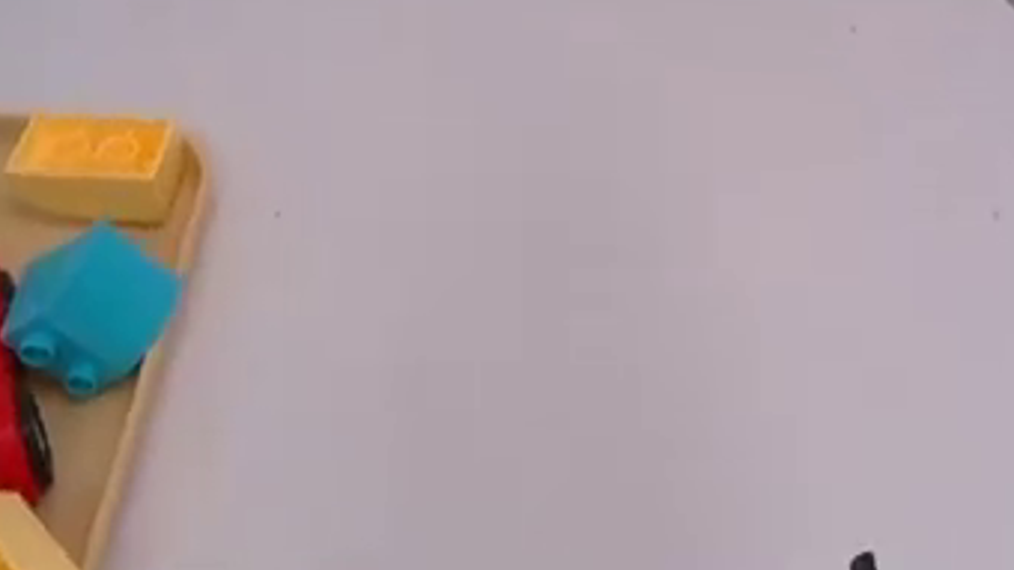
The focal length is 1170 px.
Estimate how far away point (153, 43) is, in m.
0.468
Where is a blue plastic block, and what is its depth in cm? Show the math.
Pixel: (96, 296)
Endpoints: (44, 371), (132, 246)
Apparent size = √((132 - 44)² + (371 - 246)²) = 153 px
Real size ≈ 4.2 cm
Depth = focal length · real size / apparent size = 1170 · 4.2 / 153 = 32.1 cm
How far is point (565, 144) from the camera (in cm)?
44.2
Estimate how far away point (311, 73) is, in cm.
46.3
